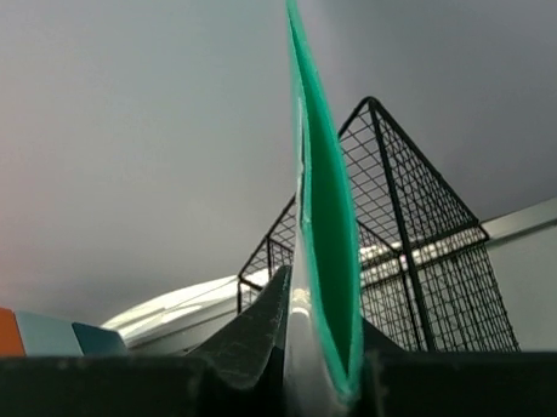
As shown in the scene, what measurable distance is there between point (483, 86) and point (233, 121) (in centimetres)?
17.9

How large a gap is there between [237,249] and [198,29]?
31.3 centimetres

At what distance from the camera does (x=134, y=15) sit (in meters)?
0.270

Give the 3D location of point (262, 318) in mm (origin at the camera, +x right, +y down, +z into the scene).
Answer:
(-3, 23, 99)

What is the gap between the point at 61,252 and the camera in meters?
0.530

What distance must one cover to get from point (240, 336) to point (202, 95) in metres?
0.264

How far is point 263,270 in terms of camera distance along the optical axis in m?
0.597

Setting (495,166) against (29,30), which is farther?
(495,166)

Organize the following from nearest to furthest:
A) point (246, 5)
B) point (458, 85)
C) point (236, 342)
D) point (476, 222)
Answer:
point (236, 342) → point (246, 5) → point (458, 85) → point (476, 222)

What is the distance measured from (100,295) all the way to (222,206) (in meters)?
0.284

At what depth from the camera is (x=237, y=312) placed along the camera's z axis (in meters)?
0.605

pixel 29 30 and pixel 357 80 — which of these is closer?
pixel 29 30

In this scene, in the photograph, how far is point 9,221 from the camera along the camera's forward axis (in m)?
0.463

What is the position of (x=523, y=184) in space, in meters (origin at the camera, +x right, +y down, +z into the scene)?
(0.226, -0.022, 0.427)

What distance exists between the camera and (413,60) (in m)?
0.303

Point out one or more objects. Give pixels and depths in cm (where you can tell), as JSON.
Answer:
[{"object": "folder", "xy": [325, 223]}, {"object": "basket", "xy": [428, 247], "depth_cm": 47.7}]

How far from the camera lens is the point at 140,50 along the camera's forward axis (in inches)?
11.51

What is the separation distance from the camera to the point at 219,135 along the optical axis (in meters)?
0.368
